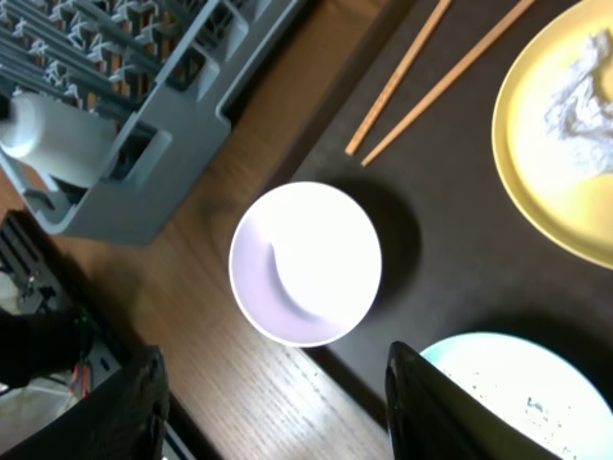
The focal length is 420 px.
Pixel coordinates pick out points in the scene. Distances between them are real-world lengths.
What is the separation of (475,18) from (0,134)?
394 mm

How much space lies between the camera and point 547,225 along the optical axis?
28.2 cm

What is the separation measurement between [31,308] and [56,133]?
0.736 ft

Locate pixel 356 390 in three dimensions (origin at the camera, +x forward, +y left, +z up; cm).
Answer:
(32.9, -3.9, -12.5)

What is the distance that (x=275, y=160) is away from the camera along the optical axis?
0.375m

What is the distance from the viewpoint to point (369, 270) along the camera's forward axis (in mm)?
304

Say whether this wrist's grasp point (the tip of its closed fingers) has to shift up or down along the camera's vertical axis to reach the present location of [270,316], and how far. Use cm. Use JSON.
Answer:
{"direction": "down", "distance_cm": 3.4}

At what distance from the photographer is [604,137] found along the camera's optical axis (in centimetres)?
27.5

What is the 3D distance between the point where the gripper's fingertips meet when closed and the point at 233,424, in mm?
311

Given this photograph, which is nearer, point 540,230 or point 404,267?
point 540,230

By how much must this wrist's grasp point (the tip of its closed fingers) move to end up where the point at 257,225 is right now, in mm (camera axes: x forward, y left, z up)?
(240, 31, 38)

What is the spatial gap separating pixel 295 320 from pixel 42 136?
0.839 ft

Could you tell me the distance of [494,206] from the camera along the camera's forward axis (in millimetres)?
305

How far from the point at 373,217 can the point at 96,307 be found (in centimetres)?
31.5

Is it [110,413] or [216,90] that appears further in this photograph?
[216,90]

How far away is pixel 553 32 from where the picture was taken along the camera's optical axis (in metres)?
0.289

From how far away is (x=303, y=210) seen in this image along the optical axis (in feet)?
1.097

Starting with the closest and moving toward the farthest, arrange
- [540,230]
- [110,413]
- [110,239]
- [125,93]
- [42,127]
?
1. [110,413]
2. [540,230]
3. [42,127]
4. [110,239]
5. [125,93]

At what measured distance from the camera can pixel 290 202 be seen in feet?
1.068

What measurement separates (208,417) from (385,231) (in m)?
0.233

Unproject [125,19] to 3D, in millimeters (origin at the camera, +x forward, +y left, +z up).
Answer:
(444, 202, 236)

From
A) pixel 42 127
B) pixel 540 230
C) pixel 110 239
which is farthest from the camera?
pixel 110 239

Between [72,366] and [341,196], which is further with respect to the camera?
[72,366]

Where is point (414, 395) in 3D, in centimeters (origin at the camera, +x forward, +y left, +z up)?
(7.5, -1.9, -2.9)

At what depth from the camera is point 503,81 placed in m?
0.291

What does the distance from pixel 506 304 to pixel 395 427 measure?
24.6cm

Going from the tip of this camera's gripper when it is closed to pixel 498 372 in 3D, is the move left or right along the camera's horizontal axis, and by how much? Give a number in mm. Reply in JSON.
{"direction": "right", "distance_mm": 136}
